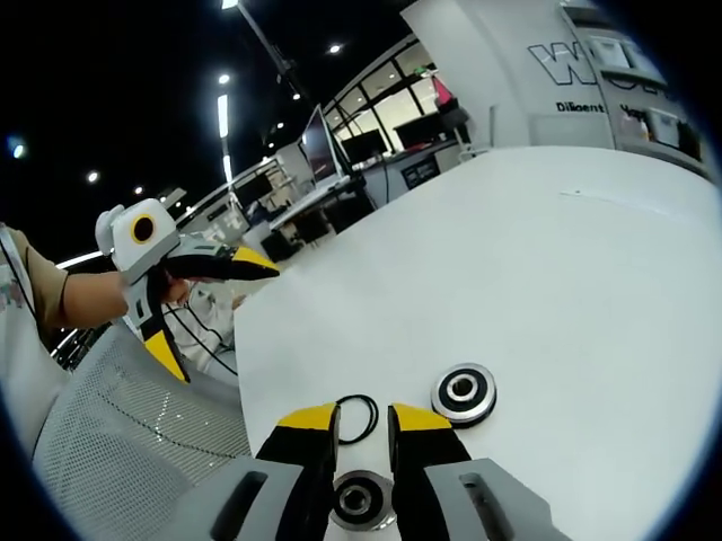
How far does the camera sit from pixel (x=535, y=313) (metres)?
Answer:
About 0.162 m.
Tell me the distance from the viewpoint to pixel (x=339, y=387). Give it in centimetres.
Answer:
Roughly 19.7 cm.
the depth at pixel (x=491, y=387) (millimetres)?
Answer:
It's 121 mm away.
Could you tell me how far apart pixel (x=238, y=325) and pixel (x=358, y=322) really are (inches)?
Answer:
Best guess: 10.8 in.
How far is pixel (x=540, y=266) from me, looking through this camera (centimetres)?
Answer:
About 19.9 cm from the camera.
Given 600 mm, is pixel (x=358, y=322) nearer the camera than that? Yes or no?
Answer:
yes
